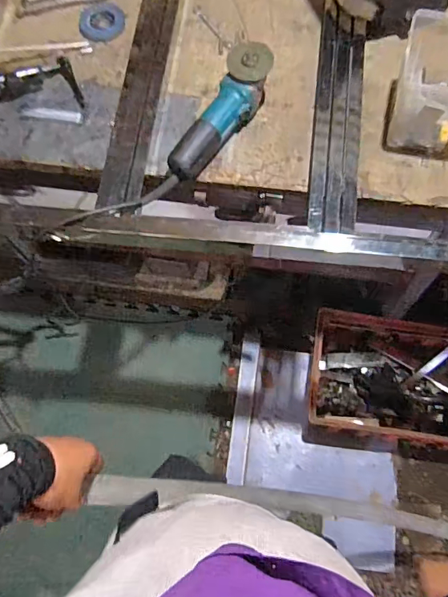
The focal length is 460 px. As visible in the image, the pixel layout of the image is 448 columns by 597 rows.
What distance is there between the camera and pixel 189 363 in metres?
1.558

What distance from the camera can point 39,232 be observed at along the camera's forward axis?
1.606 meters

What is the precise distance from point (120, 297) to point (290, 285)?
585 millimetres

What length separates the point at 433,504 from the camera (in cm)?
135.2

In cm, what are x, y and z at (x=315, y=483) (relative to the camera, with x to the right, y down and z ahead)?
(29.4, 59.5, 136.1)

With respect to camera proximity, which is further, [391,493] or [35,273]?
[35,273]

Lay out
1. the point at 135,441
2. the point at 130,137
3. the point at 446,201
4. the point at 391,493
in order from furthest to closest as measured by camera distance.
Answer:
the point at 135,441
the point at 391,493
the point at 130,137
the point at 446,201

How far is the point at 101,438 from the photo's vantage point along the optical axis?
1.500m

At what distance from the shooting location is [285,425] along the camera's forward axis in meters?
1.465

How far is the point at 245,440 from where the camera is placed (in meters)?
1.456

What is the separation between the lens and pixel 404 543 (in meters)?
1.297

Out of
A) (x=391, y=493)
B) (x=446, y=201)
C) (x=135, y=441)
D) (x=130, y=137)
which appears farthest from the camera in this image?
(x=135, y=441)

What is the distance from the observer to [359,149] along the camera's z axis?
2.826ft

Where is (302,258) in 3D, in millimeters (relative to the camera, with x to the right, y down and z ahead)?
(264, -116, 1480)

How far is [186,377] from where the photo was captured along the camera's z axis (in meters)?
1.546

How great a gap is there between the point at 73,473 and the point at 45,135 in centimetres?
73.3

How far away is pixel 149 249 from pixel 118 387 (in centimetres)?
47.9

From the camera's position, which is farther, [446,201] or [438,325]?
[438,325]

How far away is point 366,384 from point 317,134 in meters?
0.871

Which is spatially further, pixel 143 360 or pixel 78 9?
pixel 143 360

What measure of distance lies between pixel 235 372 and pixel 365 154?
88.1 cm

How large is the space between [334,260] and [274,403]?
511 mm

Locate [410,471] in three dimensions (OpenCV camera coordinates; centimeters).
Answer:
(61.4, 57.4, 138.5)
